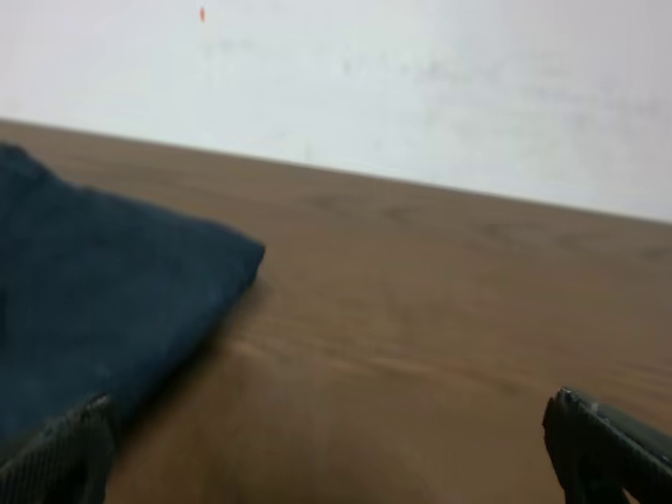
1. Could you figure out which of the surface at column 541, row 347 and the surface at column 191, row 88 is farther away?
surface at column 191, row 88
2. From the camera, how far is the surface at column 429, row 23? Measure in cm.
51.2
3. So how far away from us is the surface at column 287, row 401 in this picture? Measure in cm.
29.3
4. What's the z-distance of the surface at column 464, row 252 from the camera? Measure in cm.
48.1
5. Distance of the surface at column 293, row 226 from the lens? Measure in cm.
47.8
